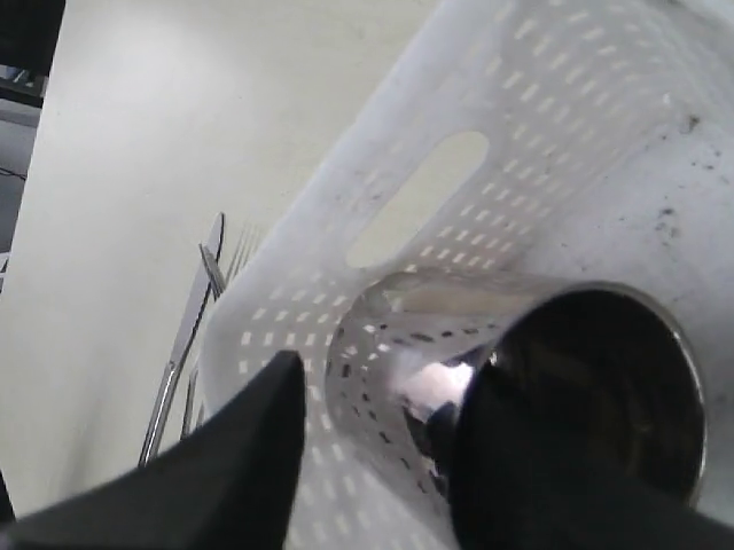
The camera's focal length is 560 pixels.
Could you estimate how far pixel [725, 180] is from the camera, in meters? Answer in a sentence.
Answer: The estimated depth of pixel [725, 180] from the camera is 0.150 meters.
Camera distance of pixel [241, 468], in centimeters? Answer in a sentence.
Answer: Pixel [241, 468] appears at a camera distance of 7.2 centimeters.
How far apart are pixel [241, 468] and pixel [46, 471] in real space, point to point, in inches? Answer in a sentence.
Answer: The real-world distance between pixel [241, 468] and pixel [46, 471] is approximately 21.3 inches.
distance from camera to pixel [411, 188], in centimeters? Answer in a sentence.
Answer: The distance between the lens and pixel [411, 188] is 23.1 centimeters.
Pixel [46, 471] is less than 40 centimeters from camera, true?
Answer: no
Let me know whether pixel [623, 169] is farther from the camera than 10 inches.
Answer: no
